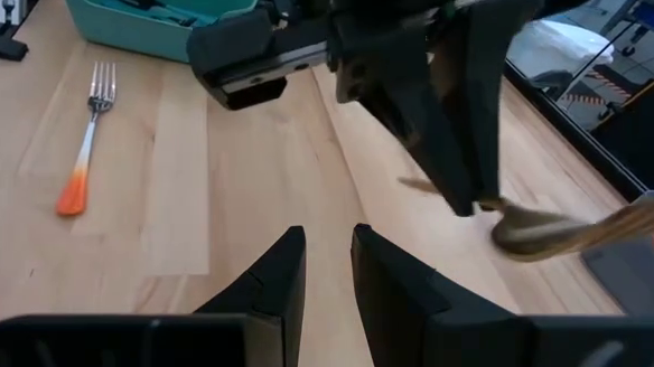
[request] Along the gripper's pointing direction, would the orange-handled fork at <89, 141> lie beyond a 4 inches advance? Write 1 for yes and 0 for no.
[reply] 1
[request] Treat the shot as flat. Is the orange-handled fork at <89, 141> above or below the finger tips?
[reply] above
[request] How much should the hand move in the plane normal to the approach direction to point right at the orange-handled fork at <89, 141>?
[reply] left: 18.5 centimeters and down: 2.3 centimeters
